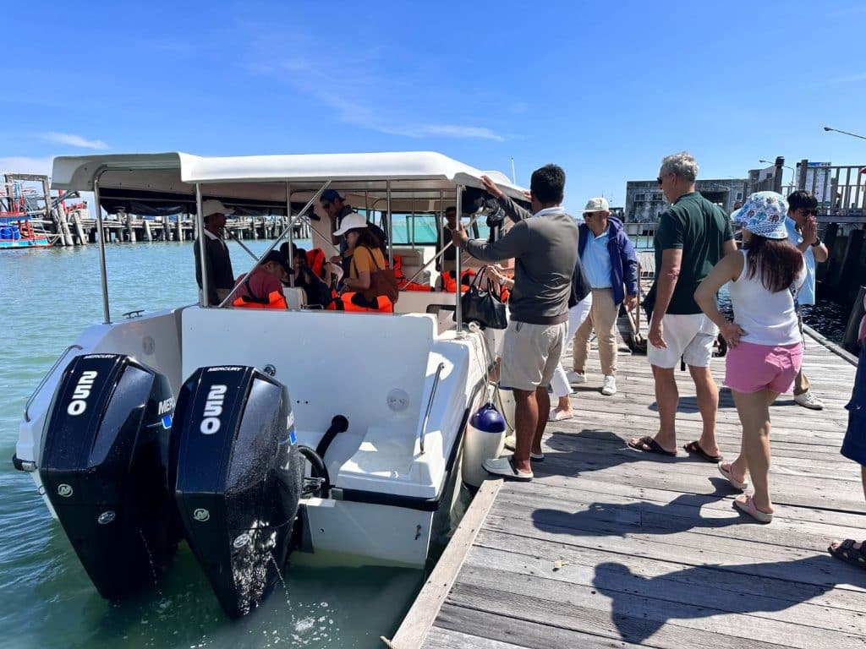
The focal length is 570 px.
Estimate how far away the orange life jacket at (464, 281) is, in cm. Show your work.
Edge pixels: (440, 278), (475, 274)
True size ≈ 36.8 cm
Size in the image = sqrt((475 - 440)^2 + (278 - 274)^2) = 35 px
Depth = focal length * true size / size in the image = 570 * 36.8 / 35 = 599.3 cm
